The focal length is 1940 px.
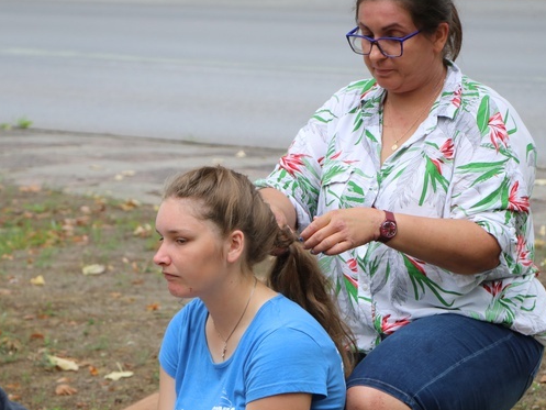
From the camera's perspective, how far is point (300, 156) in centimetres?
551

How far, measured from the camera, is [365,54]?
207 inches

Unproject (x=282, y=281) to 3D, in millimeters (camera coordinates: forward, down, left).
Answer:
(4896, 194, -25)

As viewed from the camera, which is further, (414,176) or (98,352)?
(98,352)

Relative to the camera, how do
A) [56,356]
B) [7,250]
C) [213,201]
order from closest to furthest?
[213,201] → [56,356] → [7,250]

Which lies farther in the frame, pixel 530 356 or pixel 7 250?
pixel 7 250

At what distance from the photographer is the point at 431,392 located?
479cm

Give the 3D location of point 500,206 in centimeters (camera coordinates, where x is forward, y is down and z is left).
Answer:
(493, 0, -58)

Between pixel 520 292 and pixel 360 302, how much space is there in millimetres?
422

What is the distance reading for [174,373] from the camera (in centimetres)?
489

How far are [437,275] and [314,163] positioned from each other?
0.62 m

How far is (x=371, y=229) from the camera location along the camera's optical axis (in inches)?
182

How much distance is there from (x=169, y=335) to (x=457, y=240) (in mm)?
777

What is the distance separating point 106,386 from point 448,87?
2896 millimetres

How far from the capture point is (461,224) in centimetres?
480

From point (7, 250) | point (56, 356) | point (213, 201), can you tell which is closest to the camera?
point (213, 201)

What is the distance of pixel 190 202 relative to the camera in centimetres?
459

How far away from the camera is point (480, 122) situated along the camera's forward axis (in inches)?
202

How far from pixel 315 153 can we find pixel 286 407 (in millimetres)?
1285

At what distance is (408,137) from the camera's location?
5.24 metres

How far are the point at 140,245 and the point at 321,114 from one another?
208 inches

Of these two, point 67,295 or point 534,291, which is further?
point 67,295

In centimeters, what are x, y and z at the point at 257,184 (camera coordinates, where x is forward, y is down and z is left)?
(551, -6, 4)
